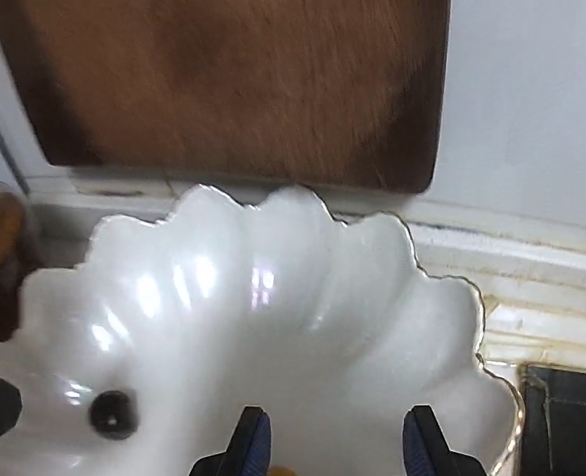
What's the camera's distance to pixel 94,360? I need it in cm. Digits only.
26.0
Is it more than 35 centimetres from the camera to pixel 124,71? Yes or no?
no
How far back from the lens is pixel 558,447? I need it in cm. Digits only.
19.3
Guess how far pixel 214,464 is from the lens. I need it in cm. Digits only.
8.8
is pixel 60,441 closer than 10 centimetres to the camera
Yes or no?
no
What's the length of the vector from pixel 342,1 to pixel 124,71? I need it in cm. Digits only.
12.5
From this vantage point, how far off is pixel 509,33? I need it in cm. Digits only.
17.7
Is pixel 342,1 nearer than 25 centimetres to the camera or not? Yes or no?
yes
